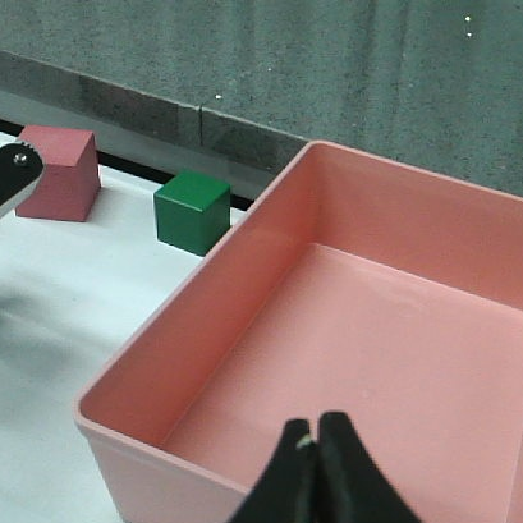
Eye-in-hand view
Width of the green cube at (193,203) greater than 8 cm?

No

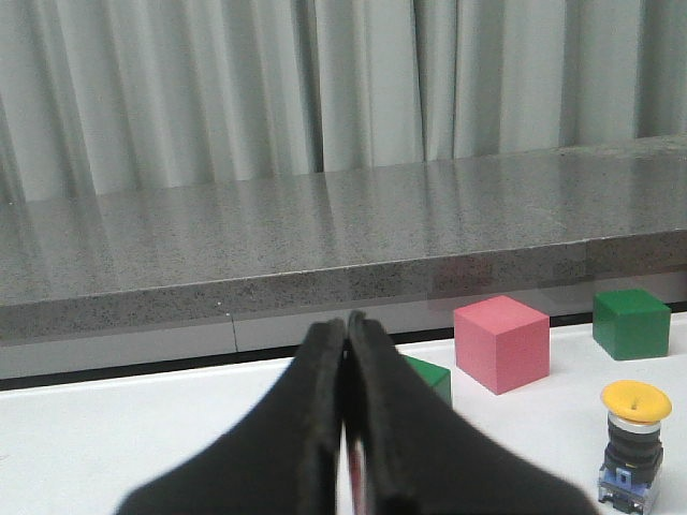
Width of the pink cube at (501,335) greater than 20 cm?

No

